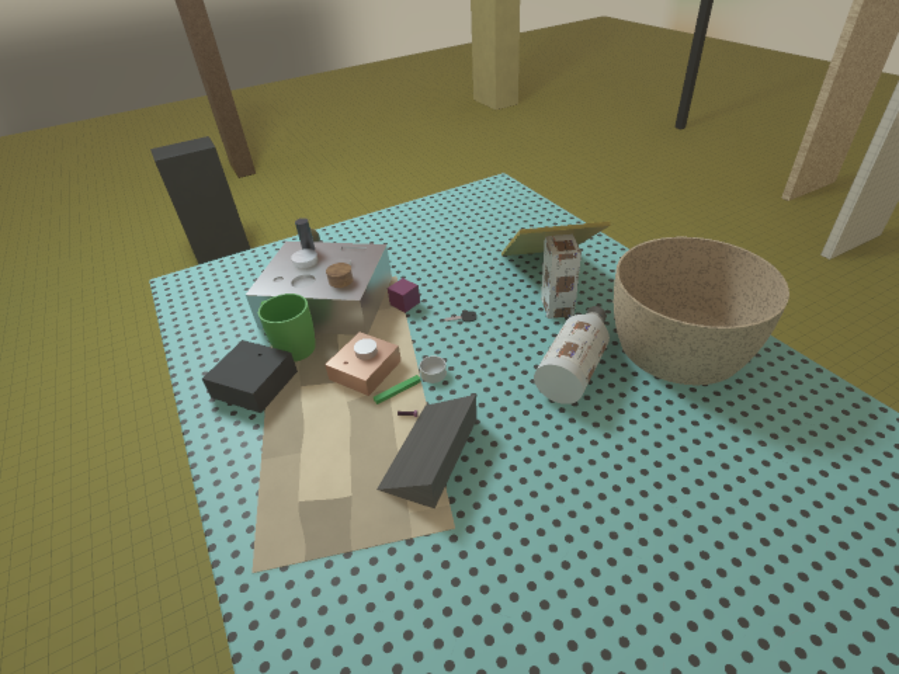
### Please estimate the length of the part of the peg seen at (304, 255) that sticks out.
~13 mm

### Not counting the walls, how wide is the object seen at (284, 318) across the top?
~67 mm

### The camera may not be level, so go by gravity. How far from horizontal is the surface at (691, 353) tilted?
~83 deg

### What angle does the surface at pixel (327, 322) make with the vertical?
~0 deg

